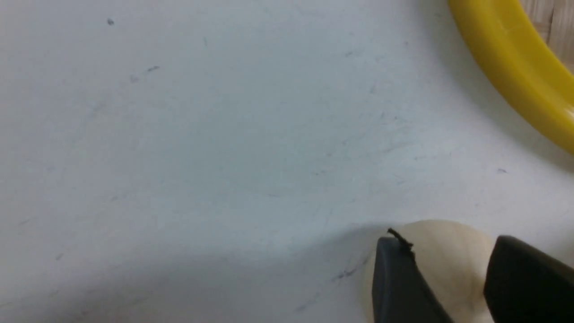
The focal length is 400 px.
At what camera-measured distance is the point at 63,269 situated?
6.12 inches

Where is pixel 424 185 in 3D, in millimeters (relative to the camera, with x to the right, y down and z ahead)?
(54, 7, 161)

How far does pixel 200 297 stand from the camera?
157 mm

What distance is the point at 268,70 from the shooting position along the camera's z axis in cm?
16.2

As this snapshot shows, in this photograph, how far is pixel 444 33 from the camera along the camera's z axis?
0.539 feet

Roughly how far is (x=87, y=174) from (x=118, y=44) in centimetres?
5.2

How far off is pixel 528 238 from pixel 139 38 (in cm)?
17.3

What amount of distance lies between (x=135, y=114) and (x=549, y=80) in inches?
6.04

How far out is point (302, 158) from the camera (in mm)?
161

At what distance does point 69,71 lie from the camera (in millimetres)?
158

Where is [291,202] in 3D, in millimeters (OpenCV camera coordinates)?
(1, 14, 160)

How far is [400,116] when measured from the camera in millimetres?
162

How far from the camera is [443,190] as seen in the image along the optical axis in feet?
0.530

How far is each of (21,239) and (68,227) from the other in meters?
0.018

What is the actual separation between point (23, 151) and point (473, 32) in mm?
176

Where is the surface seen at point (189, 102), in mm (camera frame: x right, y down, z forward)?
(-39, -25, 160)

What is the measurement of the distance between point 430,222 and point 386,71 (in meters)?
0.062

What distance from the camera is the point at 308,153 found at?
16.1cm
